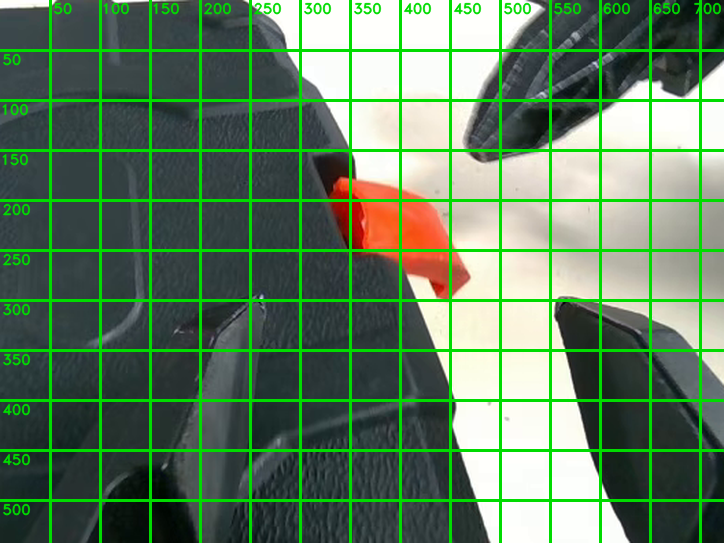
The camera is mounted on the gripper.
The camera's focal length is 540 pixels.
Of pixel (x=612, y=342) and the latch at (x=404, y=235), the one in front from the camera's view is pixel (x=612, y=342).
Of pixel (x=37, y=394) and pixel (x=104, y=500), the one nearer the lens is pixel (x=104, y=500).
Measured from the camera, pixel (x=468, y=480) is 0.099 m away.
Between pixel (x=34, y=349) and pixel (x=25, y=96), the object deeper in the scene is pixel (x=25, y=96).
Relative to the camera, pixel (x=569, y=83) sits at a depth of 0.132 m.
